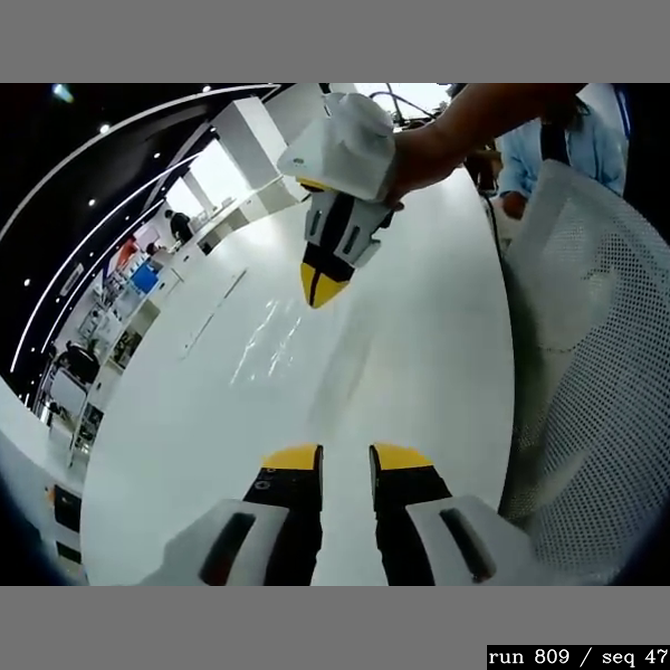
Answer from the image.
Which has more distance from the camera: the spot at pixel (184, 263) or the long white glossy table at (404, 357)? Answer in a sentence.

For the long white glossy table at (404, 357) versus the spot at pixel (184, 263), the deeper object is the spot at pixel (184, 263).

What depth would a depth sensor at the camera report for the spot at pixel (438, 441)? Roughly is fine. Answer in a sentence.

The depth of the spot at pixel (438, 441) is 17 cm.

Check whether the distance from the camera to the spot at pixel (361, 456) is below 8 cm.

No

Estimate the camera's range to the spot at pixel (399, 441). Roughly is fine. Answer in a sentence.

The image puts the spot at pixel (399, 441) at a depth of 18 cm.

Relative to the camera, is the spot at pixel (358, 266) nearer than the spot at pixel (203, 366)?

Yes

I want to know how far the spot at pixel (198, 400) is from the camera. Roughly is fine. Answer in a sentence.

In this image, the depth of the spot at pixel (198, 400) is roughly 34 cm.

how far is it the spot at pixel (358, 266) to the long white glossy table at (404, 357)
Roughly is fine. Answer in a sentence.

The segment joining the spot at pixel (358, 266) and the long white glossy table at (404, 357) has a length of 10 cm.

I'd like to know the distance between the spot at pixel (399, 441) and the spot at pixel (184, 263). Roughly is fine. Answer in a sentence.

A string stretched from the spot at pixel (399, 441) to the spot at pixel (184, 263) would measure 283 cm.

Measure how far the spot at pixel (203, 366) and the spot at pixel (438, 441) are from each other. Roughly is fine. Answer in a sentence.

The distance from the spot at pixel (203, 366) to the spot at pixel (438, 441) is 42 cm.

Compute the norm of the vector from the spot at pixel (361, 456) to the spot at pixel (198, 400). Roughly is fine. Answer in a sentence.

The direct distance between the spot at pixel (361, 456) and the spot at pixel (198, 400) works out to 30 cm.

